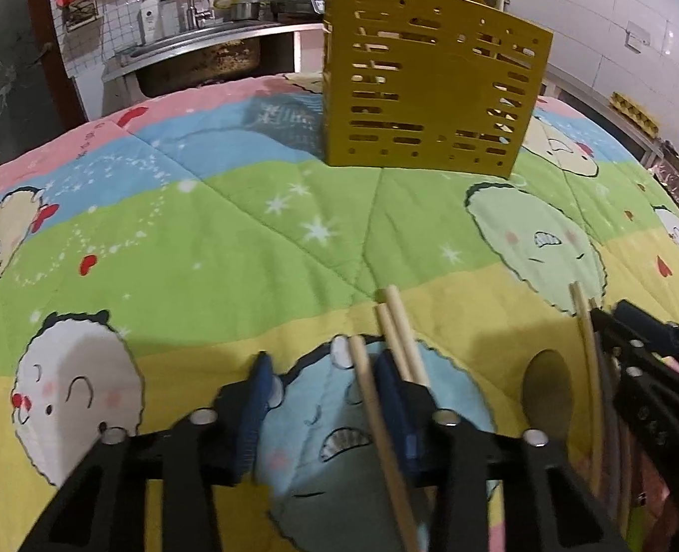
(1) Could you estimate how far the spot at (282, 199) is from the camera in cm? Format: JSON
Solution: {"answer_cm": 17.3}
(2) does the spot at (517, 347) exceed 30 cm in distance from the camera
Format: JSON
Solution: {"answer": false}
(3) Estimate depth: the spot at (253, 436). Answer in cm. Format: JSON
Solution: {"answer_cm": 7.9}
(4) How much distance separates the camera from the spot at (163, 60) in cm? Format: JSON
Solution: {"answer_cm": 64.8}
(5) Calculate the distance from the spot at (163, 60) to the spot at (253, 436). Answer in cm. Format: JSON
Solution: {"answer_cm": 103.1}
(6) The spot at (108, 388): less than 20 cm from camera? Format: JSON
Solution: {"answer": true}
